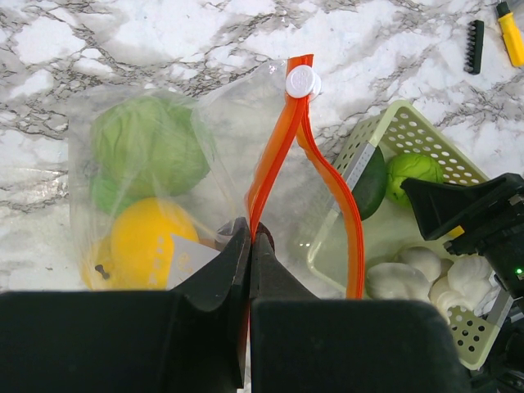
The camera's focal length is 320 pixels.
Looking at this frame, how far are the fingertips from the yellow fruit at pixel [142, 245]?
Distance from the claw tips to the yellow fruit at pixel [142, 245] is estimated at 11.6 cm.
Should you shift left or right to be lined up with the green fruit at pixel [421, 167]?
To center on the green fruit at pixel [421, 167], the arm must translate right.
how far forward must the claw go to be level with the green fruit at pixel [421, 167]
The forward distance from the fingertips along the approach axis to the green fruit at pixel [421, 167] is 19.1 cm.
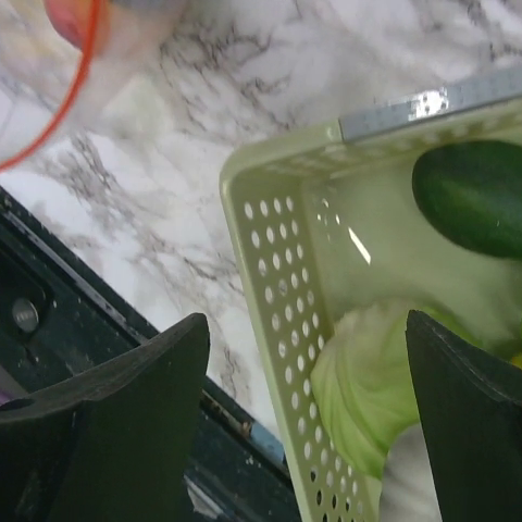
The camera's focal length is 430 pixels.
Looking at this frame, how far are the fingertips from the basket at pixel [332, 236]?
Distance from the claw tips to the basket at pixel [332, 236] is estimated at 13.3 cm.
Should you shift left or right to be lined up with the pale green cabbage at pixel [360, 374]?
To center on the pale green cabbage at pixel [360, 374], the arm must translate right.
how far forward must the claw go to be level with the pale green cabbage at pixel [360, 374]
The forward distance from the fingertips along the approach axis to the pale green cabbage at pixel [360, 374] is 1.0 cm.
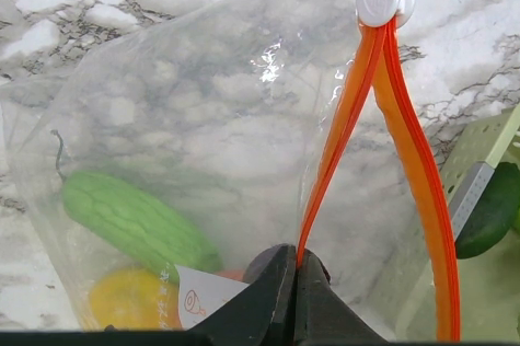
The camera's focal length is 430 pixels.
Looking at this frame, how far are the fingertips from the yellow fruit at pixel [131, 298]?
Distance from the claw tips to the yellow fruit at pixel [131, 298] is estimated at 19.0 cm.
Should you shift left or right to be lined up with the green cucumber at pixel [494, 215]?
To center on the green cucumber at pixel [494, 215], the arm must translate right.
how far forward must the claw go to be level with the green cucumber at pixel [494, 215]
The forward distance from the fingertips along the approach axis to the green cucumber at pixel [494, 215] is 13.6 cm.
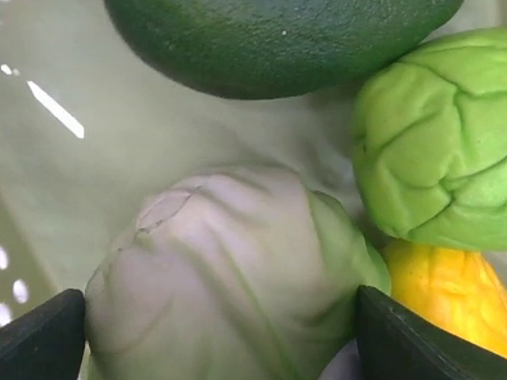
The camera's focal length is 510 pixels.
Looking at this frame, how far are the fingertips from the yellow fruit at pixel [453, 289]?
Distance from the claw tips to the yellow fruit at pixel [453, 289] is estimated at 8.1 cm.
